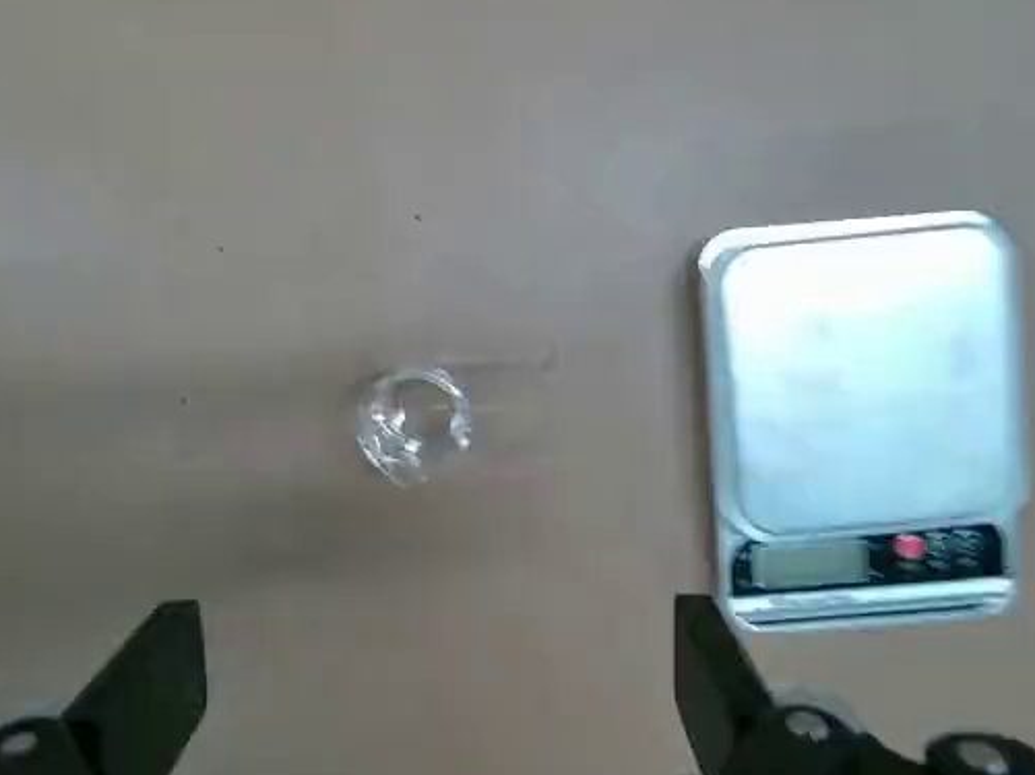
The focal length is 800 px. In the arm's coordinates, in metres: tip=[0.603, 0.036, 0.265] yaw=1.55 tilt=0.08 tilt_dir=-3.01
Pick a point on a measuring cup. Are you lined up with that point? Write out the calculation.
Measuring cup: at (416, 426)
Spot straight below the gripper: (482, 410)
Gap right in the image ≈ -0.034 m
Gap up in the image ≈ -0.008 m
Image right, in the arm's axes = (cos(yaw), sin(yaw)) = (cos(1.55), sin(1.55)) = (0.021, 1.000)
Image up, in the arm's axes = (-sin(yaw), cos(yaw)) = (-1.000, 0.021)
Move = gap right * image right + gap up * image up = -0.034 * (0.021, 1.000) + (-0.008) * (-1.000, 0.021) = (0.007, -0.034) m
New position = tip + move = (0.603, 0.036) + (0.007, -0.034) = (0.610, 0.002) m
Distance to move = sqrt(0.007^2 + (-0.034)^2) = 0.035 m
Lined up (within 0.02 m)? 0.035 >= 0.02, so no
